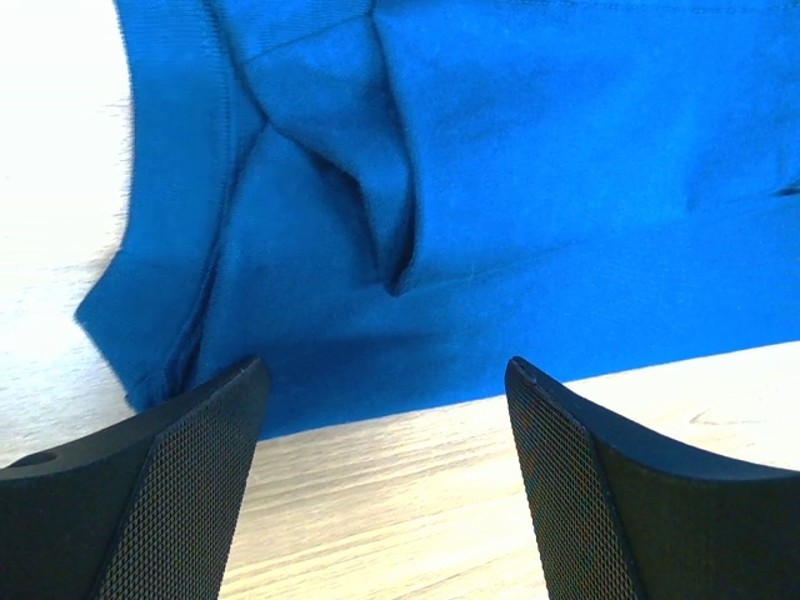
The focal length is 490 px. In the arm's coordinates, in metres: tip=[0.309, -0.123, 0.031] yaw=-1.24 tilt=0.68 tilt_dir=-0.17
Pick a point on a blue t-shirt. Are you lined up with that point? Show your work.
Blue t-shirt: at (393, 196)
Going straight down, the gripper lands at: (371, 354)
Gap right in the picture: about -0.001 m
Gap up in the picture: about 0.052 m
Picture right, in the arm's axes = (cos(yaw), sin(yaw)) = (cos(-1.24), sin(-1.24)) = (0.325, -0.946)
Picture up, in the arm's axes = (-sin(yaw), cos(yaw)) = (0.946, 0.325)
Move = gap right * picture right + gap up * picture up = -0.001 * (0.325, -0.946) + 0.052 * (0.946, 0.325) = (0.049, 0.018) m
Target = tip + move = (0.309, -0.123) + (0.049, 0.018) = (0.358, -0.105) m
Distance to move = sqrt(0.049^2 + 0.018^2) = 0.052 m
Lined up (within 0.02 m)? 0.052 >= 0.02, so no
